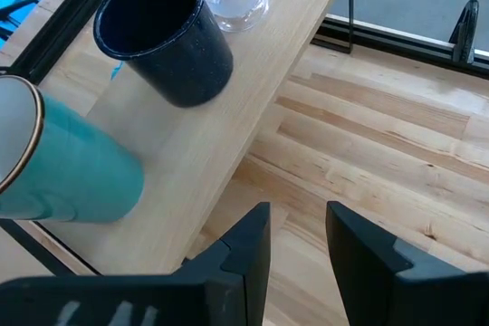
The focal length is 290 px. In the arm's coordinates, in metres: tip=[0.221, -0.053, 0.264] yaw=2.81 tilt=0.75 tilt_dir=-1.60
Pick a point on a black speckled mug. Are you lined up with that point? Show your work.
Black speckled mug: at (188, 77)
Where the gripper would land if it went straight down: (343, 254)
Gap right in the image ≈ -0.113 m
Gap up in the image ≈ 0.142 m
Image right, in the arm's axes = (cos(yaw), sin(yaw)) = (cos(2.81), sin(2.81)) = (-0.946, 0.326)
Image up, in the arm's axes = (-sin(yaw), cos(yaw)) = (-0.326, -0.946)
Move = gap right · image right + gap up · image up = -0.113 · (-0.946, 0.326) + 0.142 · (-0.326, -0.946) = (0.061, -0.171) m
Goal = tip + move = (0.221, -0.053) + (0.061, -0.171) = (0.282, -0.224) m
Distance to move = √(0.061² + (-0.171)²) = 0.182 m
Lined up (within 0.02 m)? 0.182 ≥ 0.02, so no
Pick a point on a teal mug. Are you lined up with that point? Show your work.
Teal mug: at (60, 175)
Where the gripper would land if it went straight down: (343, 254)
Gap right in the image ≈ -0.178 m
Gap up in the image ≈ 0.042 m
Image right, in the arm's axes = (cos(yaw), sin(yaw)) = (cos(2.81), sin(2.81)) = (-0.946, 0.326)
Image up, in the arm's axes = (-sin(yaw), cos(yaw)) = (-0.326, -0.946)
Move = gap right · image right + gap up · image up = -0.178 · (-0.946, 0.326) + 0.042 · (-0.326, -0.946) = (0.155, -0.098) m
Goal = tip + move = (0.221, -0.053) + (0.155, -0.098) = (0.376, -0.151) m
Distance to move = √(0.155² + (-0.098)²) = 0.183 m
Lined up (within 0.02 m)? 0.183 ≥ 0.02, so no
